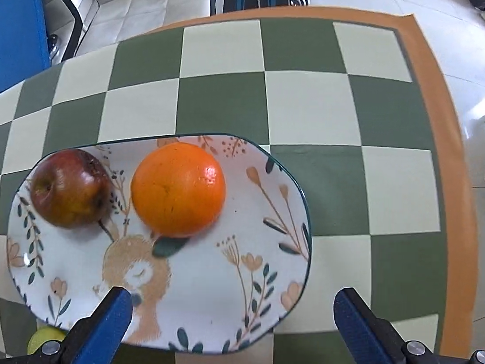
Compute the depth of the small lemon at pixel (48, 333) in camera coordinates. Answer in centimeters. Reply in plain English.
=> From where the picture was taken, the small lemon at pixel (48, 333) is about 17.9 cm away.
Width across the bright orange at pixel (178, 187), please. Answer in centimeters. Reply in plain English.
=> To grasp the bright orange at pixel (178, 187), the gripper must open about 6.1 cm.
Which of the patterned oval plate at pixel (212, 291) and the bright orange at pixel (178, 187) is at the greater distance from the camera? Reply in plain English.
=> Between the patterned oval plate at pixel (212, 291) and the bright orange at pixel (178, 187), the greater distance from the camera belongs to the patterned oval plate.
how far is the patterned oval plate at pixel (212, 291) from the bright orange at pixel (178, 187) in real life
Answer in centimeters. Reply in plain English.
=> The patterned oval plate at pixel (212, 291) lies at a distance from the bright orange at pixel (178, 187) of about 8.4 cm.
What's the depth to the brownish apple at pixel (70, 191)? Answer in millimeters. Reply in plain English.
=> From the lens, the brownish apple at pixel (70, 191) is about 164 mm away.
